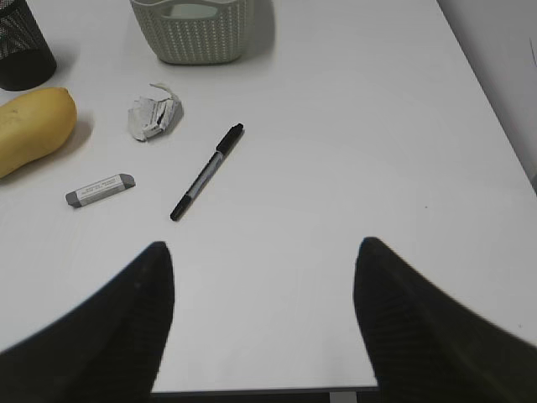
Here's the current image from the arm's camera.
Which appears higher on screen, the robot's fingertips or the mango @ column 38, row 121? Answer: the mango @ column 38, row 121
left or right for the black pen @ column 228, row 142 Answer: left
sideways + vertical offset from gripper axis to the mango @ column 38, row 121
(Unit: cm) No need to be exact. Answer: left 22 cm; down 4 cm
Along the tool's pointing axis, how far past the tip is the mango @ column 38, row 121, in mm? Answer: 314 mm
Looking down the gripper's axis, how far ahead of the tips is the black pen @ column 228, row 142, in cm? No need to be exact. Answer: 33 cm
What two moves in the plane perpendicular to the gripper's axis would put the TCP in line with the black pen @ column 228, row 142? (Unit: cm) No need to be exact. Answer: left 3 cm; down 7 cm
